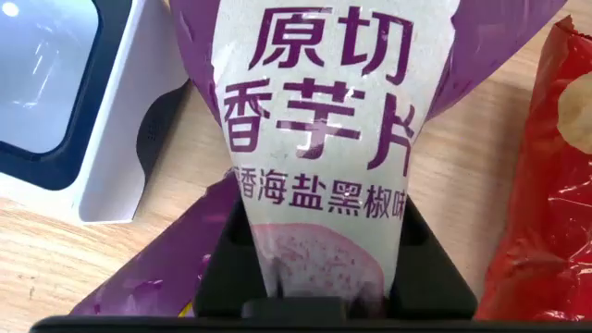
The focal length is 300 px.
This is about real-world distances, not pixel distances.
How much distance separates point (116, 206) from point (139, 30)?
0.268ft

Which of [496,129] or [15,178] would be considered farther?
[496,129]

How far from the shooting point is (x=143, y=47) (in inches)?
4.81

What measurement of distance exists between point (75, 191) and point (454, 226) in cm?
18.4

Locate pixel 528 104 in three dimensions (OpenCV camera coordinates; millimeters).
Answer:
(134, -36, 172)

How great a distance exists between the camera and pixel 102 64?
0.356 feet

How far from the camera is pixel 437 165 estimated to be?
0.564ft

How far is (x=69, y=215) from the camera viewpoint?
0.117 metres

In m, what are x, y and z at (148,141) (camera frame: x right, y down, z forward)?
(-0.073, -0.013, 0.153)

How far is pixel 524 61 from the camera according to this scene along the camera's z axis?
0.172 metres

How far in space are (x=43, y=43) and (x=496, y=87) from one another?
0.702 ft

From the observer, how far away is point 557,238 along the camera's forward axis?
13.0 centimetres

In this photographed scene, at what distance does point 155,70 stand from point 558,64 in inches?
7.06

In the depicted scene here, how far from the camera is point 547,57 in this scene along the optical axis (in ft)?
0.464

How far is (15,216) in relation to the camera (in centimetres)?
16.8

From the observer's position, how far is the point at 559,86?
13.3 centimetres

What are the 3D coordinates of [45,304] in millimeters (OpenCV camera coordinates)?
(-137, 76, 168)

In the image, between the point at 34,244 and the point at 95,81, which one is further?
the point at 34,244

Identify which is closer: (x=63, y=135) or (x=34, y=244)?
(x=63, y=135)

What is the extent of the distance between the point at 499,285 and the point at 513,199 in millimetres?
44

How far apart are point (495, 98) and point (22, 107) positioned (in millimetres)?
223
